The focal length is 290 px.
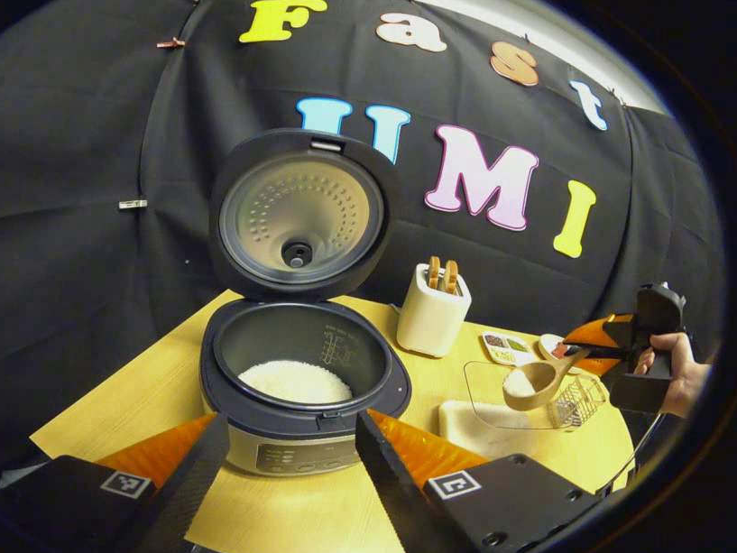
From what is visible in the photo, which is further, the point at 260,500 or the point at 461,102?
the point at 461,102

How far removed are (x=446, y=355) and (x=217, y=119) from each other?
0.984 metres

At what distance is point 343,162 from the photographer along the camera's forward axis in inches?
11.61

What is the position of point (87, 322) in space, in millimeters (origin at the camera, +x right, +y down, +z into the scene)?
(-816, 154, 541)

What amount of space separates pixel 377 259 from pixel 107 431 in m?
0.477

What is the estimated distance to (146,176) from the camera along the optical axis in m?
0.667

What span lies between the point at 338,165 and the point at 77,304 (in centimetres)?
83.2

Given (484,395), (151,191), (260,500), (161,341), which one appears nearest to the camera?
(260,500)

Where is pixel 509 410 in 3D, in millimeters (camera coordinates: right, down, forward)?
(297, 281, 463)

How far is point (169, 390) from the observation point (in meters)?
0.333

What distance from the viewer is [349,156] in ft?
0.943

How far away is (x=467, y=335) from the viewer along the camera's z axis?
0.765 metres

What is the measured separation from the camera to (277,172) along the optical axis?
0.945 feet

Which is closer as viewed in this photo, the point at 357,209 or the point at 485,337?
the point at 357,209

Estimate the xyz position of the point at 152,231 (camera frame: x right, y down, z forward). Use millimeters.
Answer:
(-677, -178, 726)

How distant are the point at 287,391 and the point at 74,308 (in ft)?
2.394

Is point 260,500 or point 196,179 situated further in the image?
point 196,179

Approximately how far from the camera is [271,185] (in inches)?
11.77

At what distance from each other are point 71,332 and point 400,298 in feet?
3.320

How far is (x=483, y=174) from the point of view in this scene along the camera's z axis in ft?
2.585

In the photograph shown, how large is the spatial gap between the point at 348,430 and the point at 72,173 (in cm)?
87.2

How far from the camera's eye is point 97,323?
1.914 feet

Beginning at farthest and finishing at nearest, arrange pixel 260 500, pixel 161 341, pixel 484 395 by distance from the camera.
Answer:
pixel 484 395, pixel 161 341, pixel 260 500
